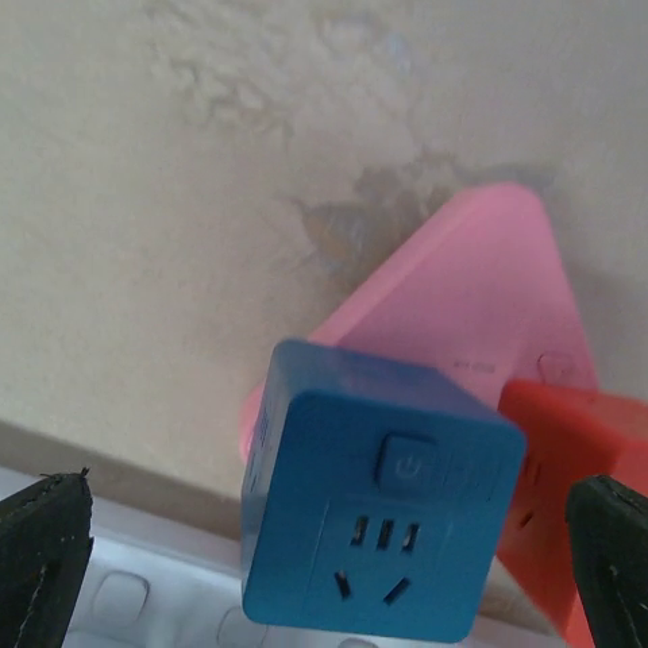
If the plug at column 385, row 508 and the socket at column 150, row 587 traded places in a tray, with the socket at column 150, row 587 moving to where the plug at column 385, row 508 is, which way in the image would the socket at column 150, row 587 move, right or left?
right
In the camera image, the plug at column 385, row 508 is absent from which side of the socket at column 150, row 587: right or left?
left
